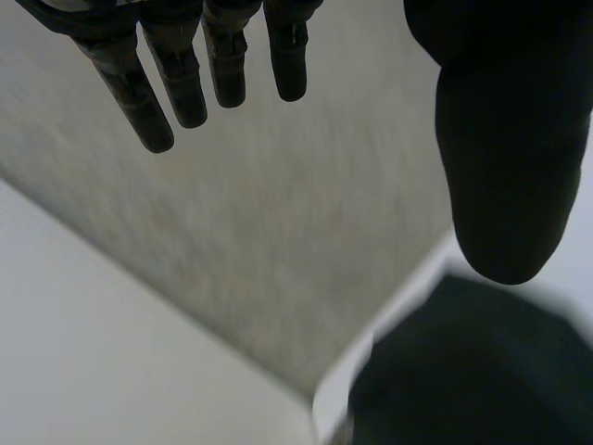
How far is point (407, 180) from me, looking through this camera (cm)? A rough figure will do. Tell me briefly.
59cm.

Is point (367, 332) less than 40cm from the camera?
no

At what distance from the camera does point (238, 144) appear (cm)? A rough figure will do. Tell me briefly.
About 56cm.

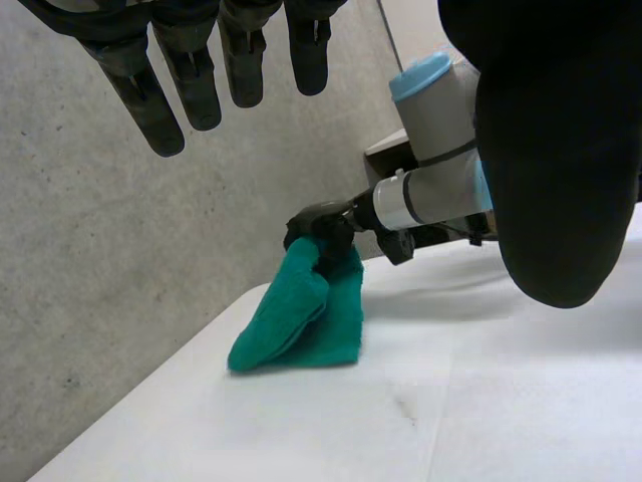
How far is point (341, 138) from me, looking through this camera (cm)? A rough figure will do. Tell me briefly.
158cm.

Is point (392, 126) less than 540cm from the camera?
yes

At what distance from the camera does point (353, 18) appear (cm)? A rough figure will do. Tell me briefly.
About 200cm.

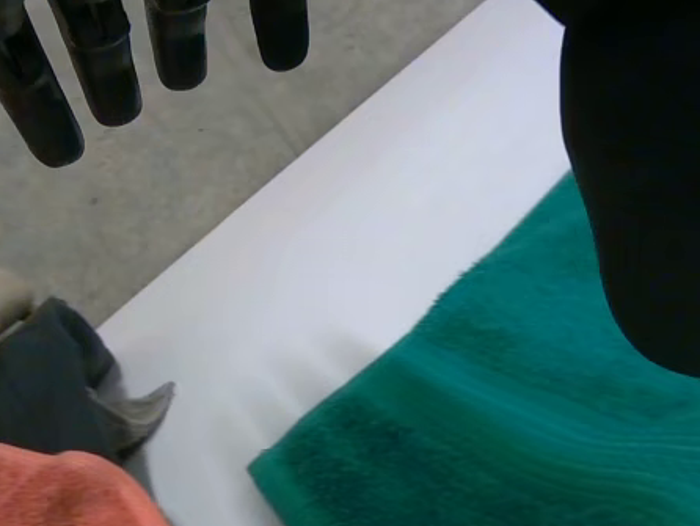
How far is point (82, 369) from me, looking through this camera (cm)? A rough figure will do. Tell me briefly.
30cm.

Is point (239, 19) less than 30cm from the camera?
no

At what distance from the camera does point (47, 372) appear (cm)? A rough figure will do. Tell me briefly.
About 29cm.

